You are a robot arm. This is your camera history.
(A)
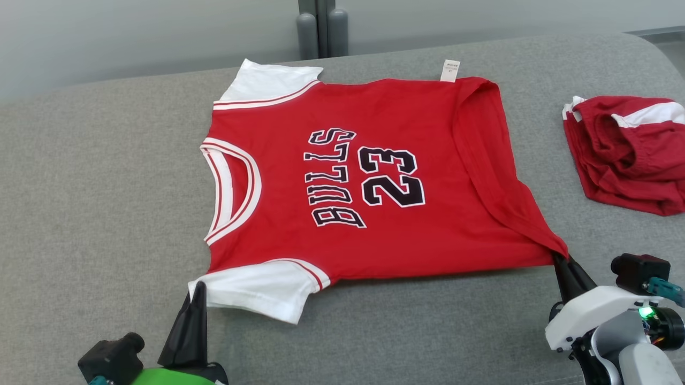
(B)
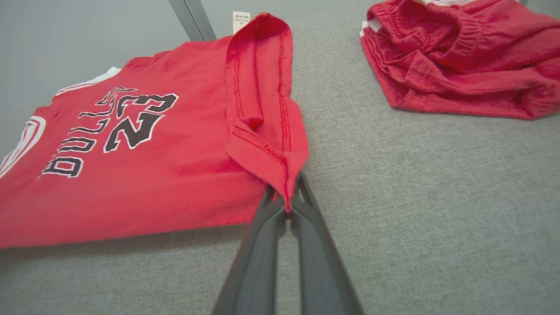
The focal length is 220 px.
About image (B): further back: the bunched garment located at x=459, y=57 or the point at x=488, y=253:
the bunched garment located at x=459, y=57
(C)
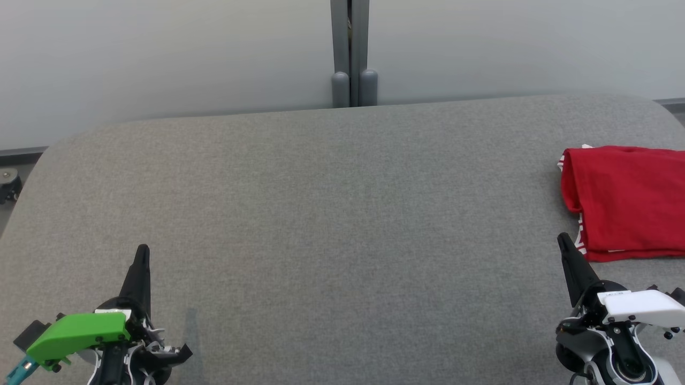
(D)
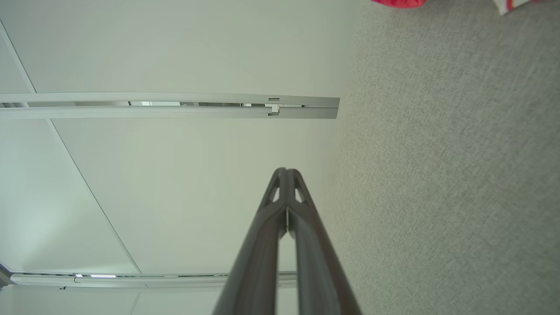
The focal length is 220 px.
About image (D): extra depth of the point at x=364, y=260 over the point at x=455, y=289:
13.7 centimeters
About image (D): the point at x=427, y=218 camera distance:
17.0 centimeters
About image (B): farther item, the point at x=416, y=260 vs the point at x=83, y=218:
the point at x=83, y=218
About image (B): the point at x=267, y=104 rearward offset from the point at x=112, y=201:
5.1 centimeters
